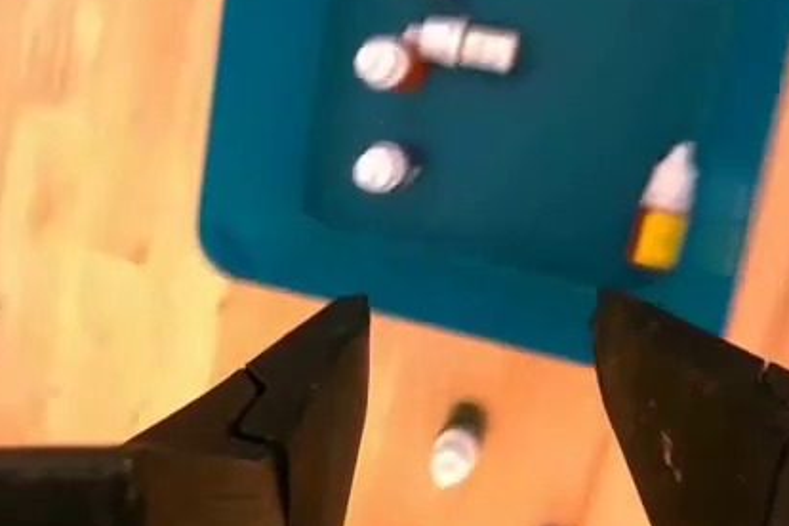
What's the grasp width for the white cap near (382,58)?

Looks like 2.0 cm.

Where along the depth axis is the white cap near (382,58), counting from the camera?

Approximately 23.5 cm.

